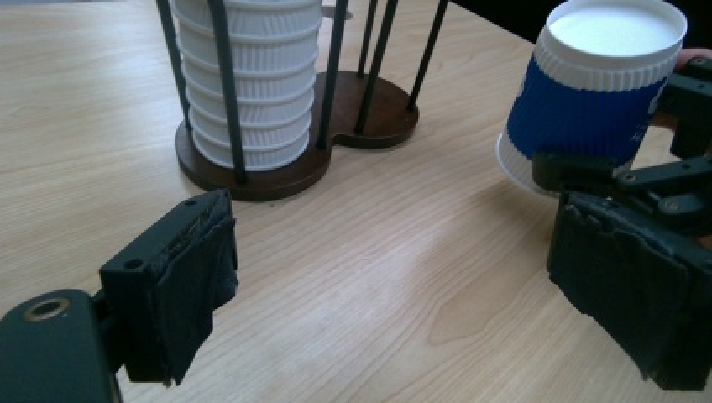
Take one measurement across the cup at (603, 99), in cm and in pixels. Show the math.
Actual span ≈ 6.7 cm
Endpoints: (529, 61), (648, 122)
Apparent span = sqrt((648 - 529)^2 + (122 - 61)^2) = 134 px
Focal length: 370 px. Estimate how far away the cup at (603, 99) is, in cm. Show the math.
Depth = focal length * actual span / apparent span = 370 * 6.7 / 134 = 18.5 cm
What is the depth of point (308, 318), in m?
0.18
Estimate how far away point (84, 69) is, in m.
0.30
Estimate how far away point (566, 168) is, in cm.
19.2
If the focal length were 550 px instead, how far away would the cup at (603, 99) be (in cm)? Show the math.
Depth = focal length * actual span / apparent span = 550 * 6.7 / 134 = 27.5 cm
